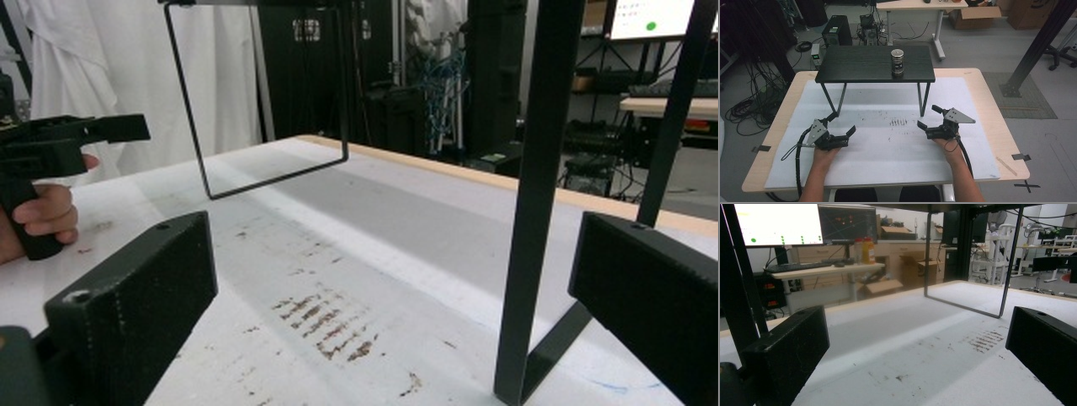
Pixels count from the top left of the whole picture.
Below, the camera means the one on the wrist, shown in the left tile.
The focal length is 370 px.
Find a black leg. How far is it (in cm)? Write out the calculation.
Location: (531, 204)
Opposite edges: (518, 199), (552, 204)
Apparent span = √((552 − 518)² + (204 − 199)²) = 34 px
True span ≈ 1.1 cm
Depth = focal length × true span ÷ apparent span = 370 × 1.1 ÷ 34 = 12.0 cm
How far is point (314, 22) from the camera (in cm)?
187.7
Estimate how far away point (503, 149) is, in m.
1.716
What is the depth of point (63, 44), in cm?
138.7
